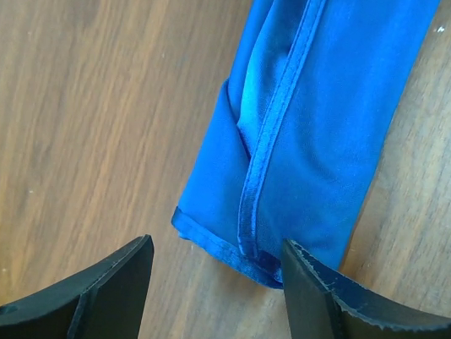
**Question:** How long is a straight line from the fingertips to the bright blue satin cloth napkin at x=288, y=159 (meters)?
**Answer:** Roughly 0.050 metres.

